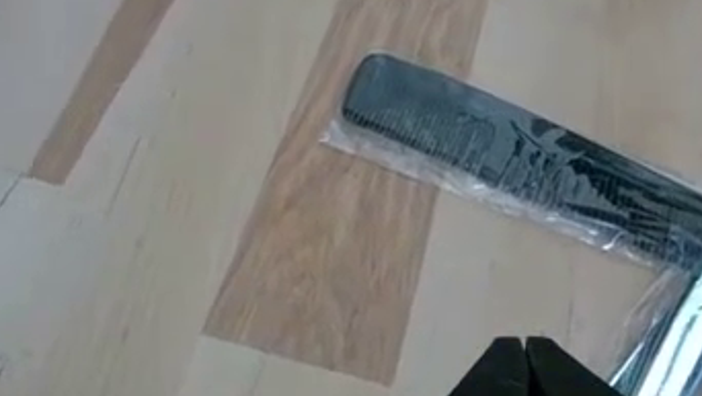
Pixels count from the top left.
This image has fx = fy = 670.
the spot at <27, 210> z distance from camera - 16.9 centimeters.
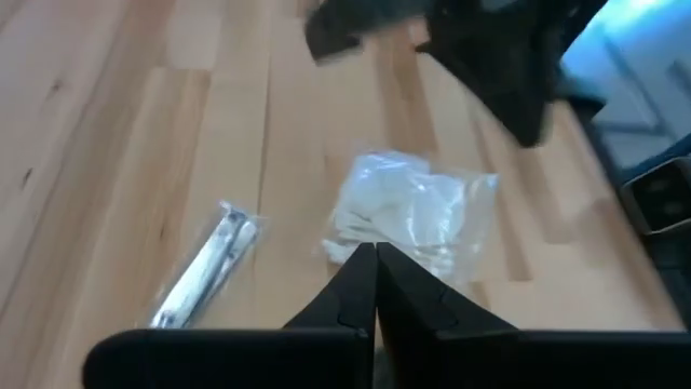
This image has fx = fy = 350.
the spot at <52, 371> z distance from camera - 16.6 centimeters.
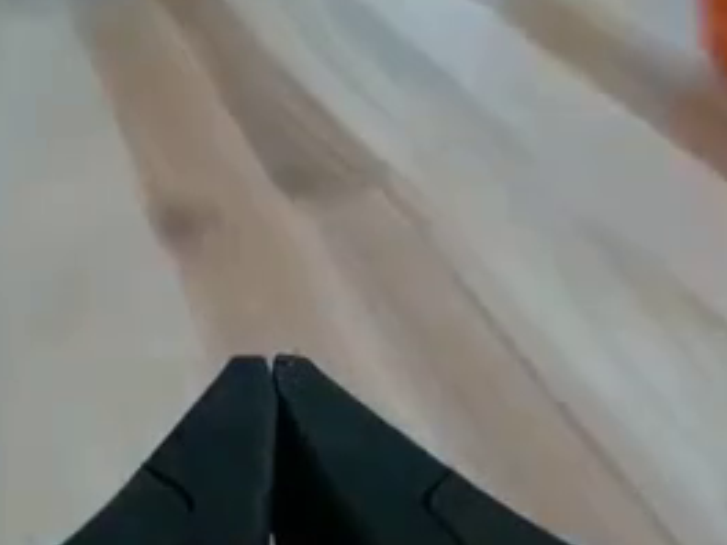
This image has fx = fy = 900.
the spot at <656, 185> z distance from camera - 30.2 centimeters.
